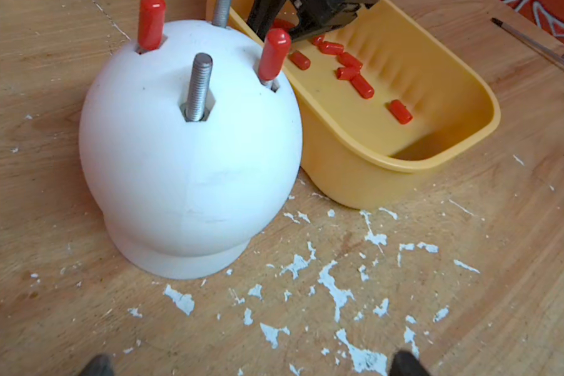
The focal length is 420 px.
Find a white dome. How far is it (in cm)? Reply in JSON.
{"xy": [190, 162], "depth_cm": 17.7}
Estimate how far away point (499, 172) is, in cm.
37.4
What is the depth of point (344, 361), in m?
0.23
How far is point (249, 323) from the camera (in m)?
0.24
